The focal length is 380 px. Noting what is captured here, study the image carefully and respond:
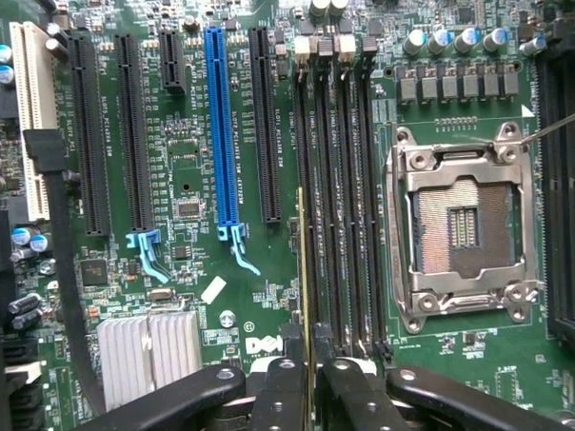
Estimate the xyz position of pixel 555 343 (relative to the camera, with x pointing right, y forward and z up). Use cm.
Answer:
(14.1, 19.7, -6.8)

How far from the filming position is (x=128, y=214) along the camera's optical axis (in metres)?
0.178

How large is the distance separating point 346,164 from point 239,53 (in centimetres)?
7.4

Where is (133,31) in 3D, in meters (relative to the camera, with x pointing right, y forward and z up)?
(-0.073, 0.175, 0.087)

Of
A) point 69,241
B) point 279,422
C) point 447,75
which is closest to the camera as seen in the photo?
point 279,422

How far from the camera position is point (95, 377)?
17.7 cm

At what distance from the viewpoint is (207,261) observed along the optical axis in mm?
182

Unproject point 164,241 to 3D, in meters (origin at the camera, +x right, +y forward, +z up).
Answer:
(-0.060, 0.180, -0.012)

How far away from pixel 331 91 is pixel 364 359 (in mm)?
130

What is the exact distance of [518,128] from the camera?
19.0 cm

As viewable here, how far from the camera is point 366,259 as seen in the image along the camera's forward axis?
18.5 cm

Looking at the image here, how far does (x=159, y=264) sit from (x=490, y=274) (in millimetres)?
163

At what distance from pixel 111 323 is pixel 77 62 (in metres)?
0.120

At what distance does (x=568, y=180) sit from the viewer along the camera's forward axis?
19.0 cm

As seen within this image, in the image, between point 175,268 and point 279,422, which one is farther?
point 175,268

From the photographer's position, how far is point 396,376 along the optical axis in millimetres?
100

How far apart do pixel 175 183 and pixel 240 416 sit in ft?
0.381

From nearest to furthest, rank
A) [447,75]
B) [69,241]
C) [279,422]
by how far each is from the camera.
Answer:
[279,422], [69,241], [447,75]

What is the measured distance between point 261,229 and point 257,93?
65 mm

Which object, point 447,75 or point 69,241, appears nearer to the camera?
point 69,241

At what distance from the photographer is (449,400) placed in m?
0.089

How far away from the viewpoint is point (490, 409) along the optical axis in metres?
0.085

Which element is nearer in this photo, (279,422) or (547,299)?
(279,422)
